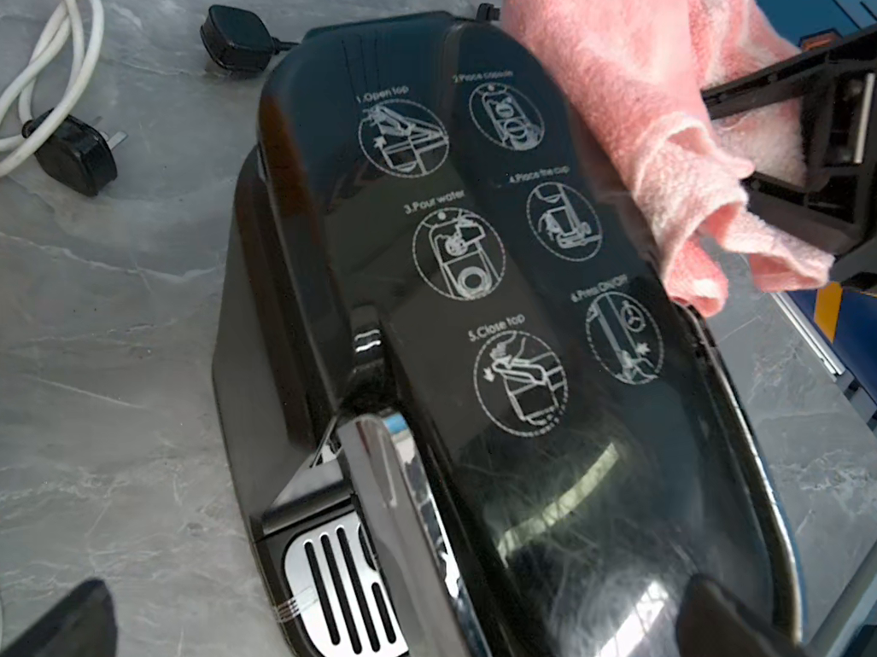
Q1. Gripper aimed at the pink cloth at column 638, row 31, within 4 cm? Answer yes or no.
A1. no

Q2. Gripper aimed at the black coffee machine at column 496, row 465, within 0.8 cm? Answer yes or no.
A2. no

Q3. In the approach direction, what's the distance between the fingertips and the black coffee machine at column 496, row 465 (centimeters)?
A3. approx. 2.8 cm

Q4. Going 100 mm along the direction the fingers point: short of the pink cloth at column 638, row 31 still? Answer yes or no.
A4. yes

